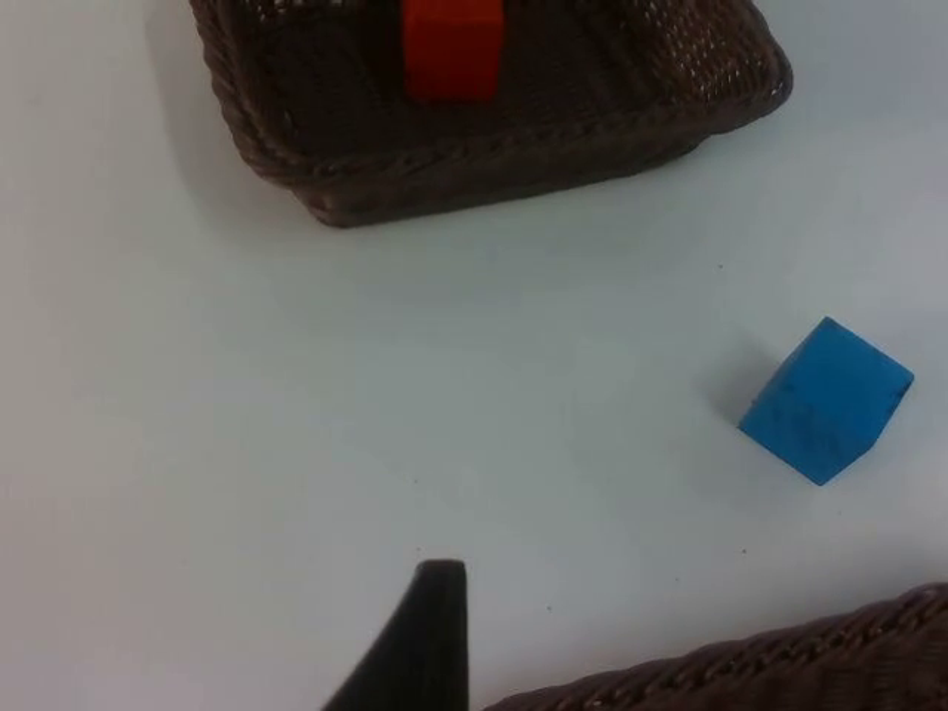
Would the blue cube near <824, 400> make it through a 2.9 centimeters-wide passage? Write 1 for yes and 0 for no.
0

